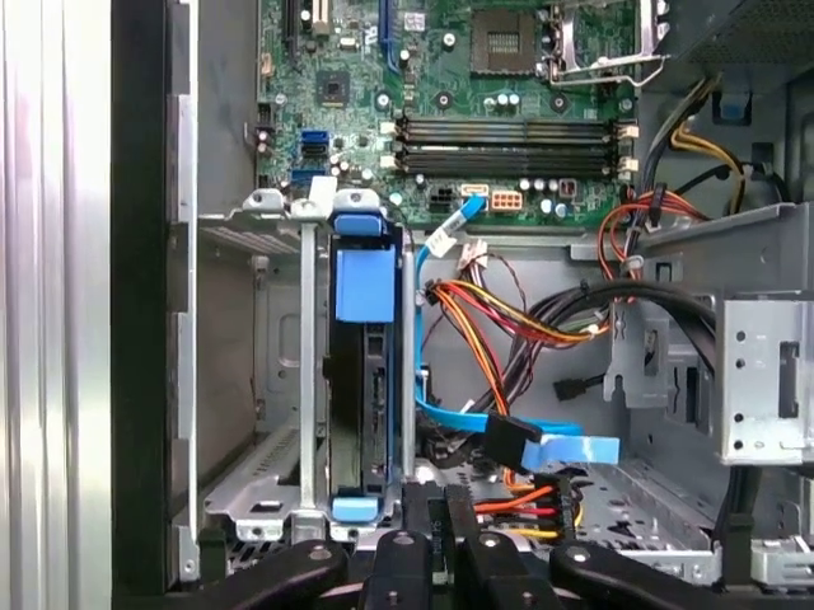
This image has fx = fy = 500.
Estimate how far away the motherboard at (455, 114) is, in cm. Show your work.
Actual span: about 24.4 cm
Edge pixels: (258, 114), (634, 114)
Span in the image = 634 - 258 = 376 px
Distance from the camera = focal length * actual span / span in the image = 500 * 24.4 / 376 = 32.4 cm
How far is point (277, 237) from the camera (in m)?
0.247
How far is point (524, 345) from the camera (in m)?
0.286
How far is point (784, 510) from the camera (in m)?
0.198
